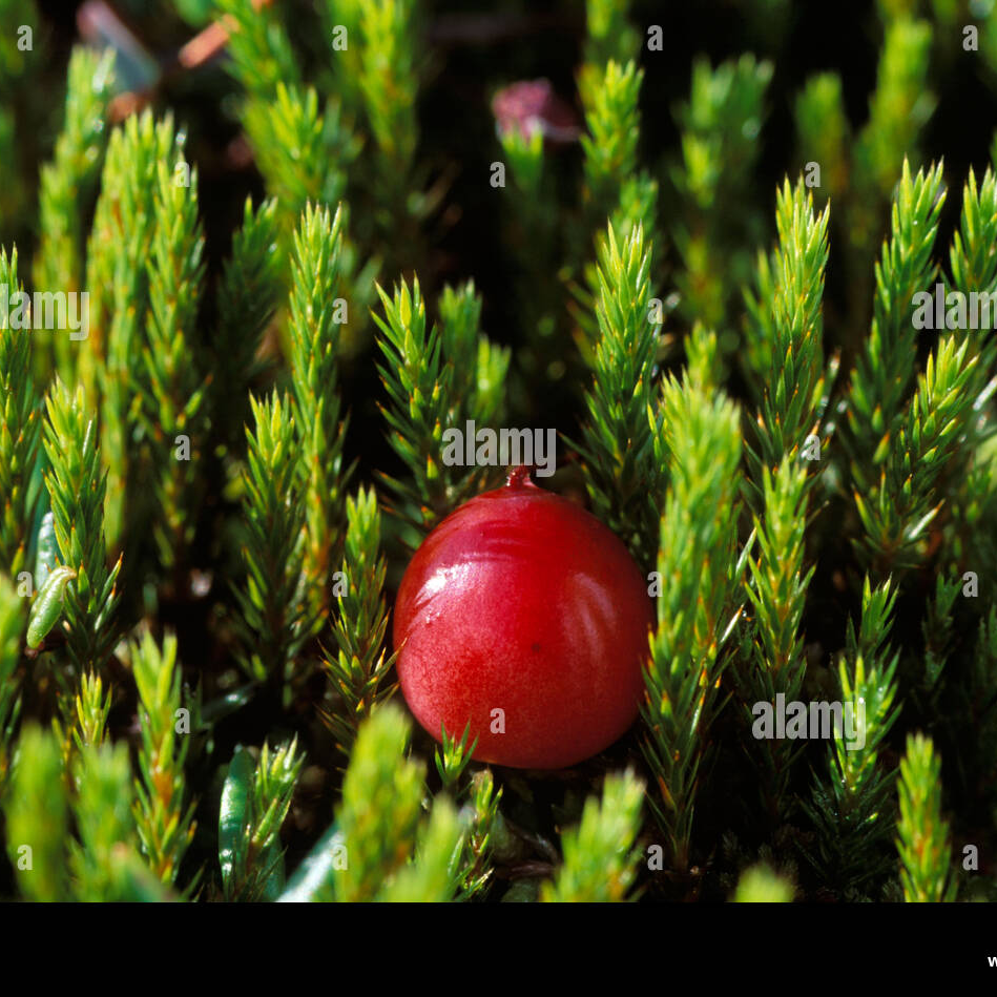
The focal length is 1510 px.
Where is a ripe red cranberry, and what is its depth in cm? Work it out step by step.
Position in the image: (522, 629)
Edge pixels: (495, 491), (553, 766)
Size in the image = √((553 - 495)² + (766 - 491)²) = 281 px
True size ≈ 1.3 cm
Depth = focal length × true size / size in the image = 1510 × 1.3 / 281 = 7.0 cm
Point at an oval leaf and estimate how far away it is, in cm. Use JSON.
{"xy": [234, 817], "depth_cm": 7.2}
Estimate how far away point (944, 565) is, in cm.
8.1
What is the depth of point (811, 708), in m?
0.073
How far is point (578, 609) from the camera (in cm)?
6.9
